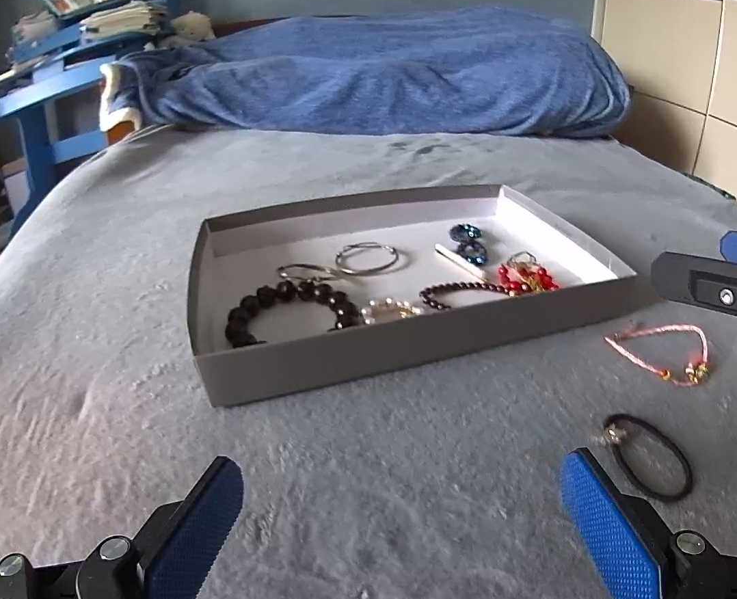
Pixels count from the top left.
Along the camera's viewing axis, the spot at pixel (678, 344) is 246 millimetres out.
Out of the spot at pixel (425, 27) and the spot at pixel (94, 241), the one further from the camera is the spot at pixel (425, 27).
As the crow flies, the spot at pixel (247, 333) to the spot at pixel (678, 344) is 298 millimetres.
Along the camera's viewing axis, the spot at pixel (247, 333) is 245 millimetres out.
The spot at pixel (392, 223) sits 388 millimetres from the camera.
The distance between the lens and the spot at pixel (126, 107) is 815 millimetres.
